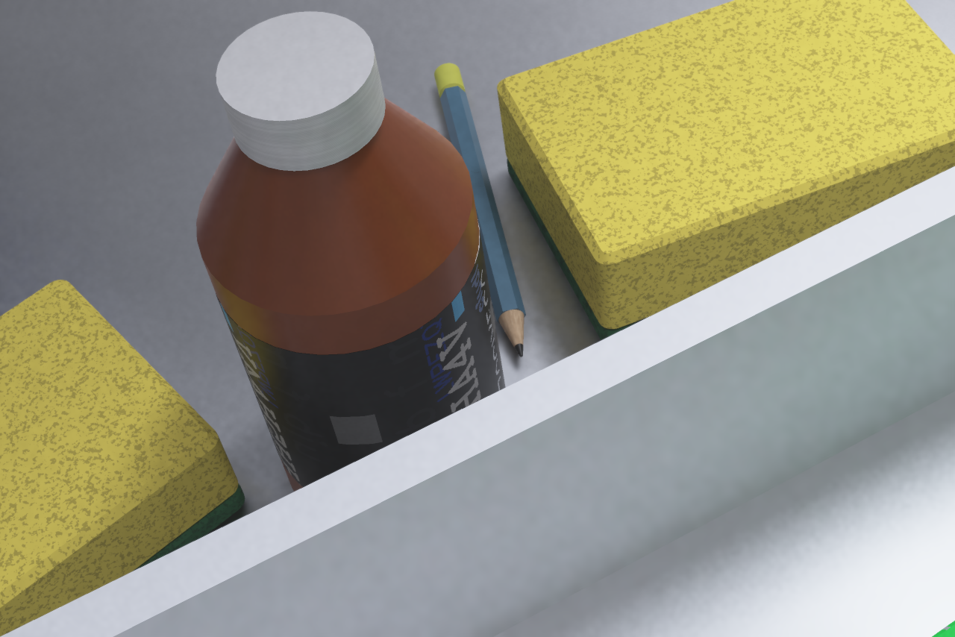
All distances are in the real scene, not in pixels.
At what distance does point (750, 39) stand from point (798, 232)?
0.059 m

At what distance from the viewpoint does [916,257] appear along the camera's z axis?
0.311m

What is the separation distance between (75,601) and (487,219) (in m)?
0.177

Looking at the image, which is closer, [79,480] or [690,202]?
[79,480]

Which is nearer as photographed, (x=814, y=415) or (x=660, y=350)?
(x=660, y=350)

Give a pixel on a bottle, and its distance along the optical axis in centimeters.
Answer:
(342, 249), 28.6 centimeters

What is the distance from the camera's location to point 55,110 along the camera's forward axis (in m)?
0.471

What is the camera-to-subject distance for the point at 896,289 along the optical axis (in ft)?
1.038

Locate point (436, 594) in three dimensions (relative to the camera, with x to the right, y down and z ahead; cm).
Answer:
(-0.9, 5.8, 31.2)

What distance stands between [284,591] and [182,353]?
134mm

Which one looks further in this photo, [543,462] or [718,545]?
[718,545]

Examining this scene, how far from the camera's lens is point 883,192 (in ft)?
1.247

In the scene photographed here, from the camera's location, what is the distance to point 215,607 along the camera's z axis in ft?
0.906

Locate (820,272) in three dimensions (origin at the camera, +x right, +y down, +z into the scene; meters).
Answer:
(0.069, -0.009, 0.301)

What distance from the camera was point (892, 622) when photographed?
32.9cm

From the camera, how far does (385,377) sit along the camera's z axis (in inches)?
12.13

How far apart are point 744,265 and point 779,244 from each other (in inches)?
0.40

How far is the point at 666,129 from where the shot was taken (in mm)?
386
